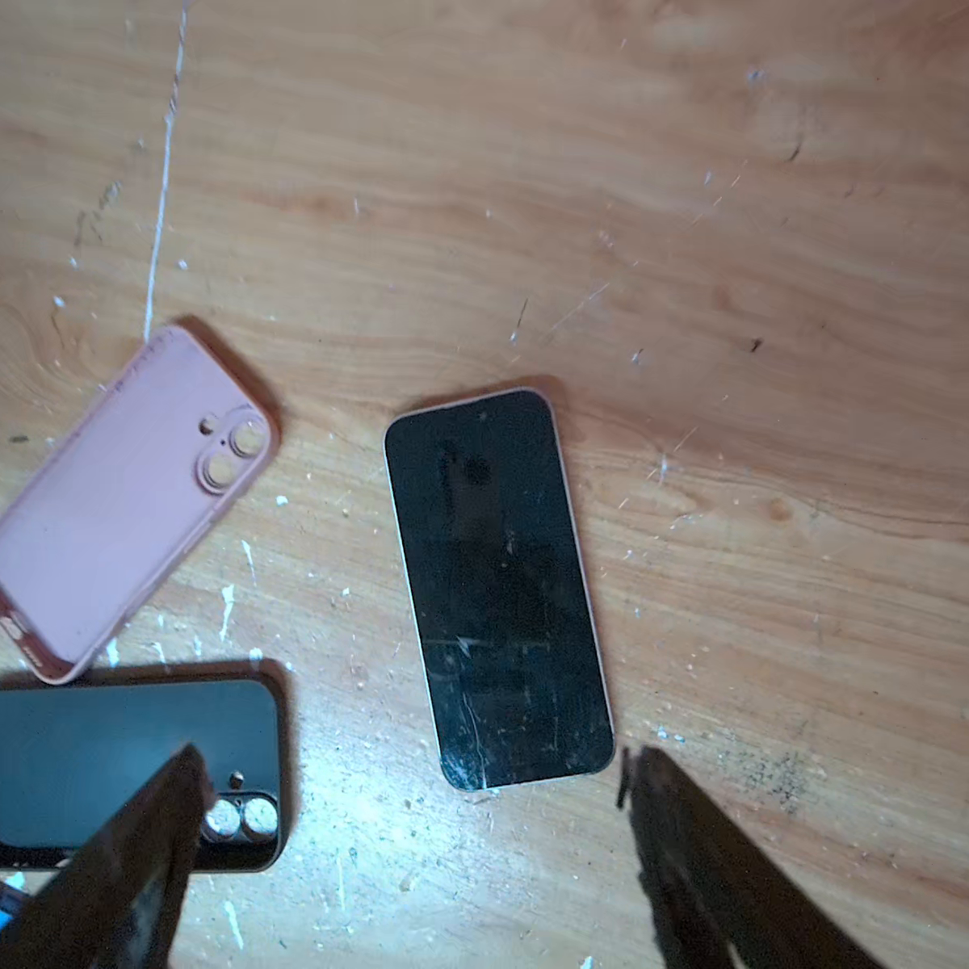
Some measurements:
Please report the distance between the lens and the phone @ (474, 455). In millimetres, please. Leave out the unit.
223

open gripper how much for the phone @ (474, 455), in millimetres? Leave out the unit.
71

